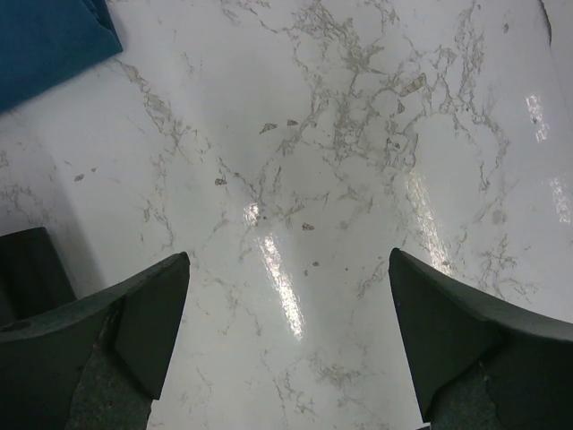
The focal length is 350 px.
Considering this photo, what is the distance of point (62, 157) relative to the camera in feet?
1.007

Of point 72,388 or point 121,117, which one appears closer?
point 72,388

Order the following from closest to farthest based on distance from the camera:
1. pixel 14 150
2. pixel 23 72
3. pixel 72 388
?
pixel 72 388 < pixel 23 72 < pixel 14 150

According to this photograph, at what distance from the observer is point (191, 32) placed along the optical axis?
0.291 metres

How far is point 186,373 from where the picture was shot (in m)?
0.328

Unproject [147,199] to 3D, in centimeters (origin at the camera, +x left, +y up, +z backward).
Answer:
(12.8, 1.5, -30.9)

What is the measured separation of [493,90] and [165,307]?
0.993 feet

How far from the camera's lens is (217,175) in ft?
0.999

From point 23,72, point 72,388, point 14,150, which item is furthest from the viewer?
point 14,150

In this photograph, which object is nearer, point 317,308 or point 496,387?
point 496,387

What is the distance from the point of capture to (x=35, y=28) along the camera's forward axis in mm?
264

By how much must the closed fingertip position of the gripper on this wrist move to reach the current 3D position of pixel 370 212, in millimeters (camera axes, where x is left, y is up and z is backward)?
(-70, 22, -155)

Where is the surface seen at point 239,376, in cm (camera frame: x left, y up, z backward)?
(4.9, -15.0, -32.7)

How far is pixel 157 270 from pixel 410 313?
8.9 centimetres

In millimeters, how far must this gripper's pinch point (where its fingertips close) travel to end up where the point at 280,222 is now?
159

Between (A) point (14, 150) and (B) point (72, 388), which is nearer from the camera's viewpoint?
(B) point (72, 388)

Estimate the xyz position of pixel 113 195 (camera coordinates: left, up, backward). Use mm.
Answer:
(158, 18, -310)

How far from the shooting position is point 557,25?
281 millimetres

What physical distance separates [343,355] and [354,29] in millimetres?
284

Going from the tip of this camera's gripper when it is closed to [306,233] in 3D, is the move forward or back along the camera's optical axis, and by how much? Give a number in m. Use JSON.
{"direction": "forward", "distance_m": 0.159}

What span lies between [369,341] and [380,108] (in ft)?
0.675

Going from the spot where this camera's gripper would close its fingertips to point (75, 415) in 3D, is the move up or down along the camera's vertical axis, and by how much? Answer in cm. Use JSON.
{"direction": "down", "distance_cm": 2.4}

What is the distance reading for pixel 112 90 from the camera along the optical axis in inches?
11.76

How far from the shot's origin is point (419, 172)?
299mm

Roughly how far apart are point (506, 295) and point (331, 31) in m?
0.274

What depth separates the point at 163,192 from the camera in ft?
1.010

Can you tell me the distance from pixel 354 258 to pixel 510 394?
0.242 m
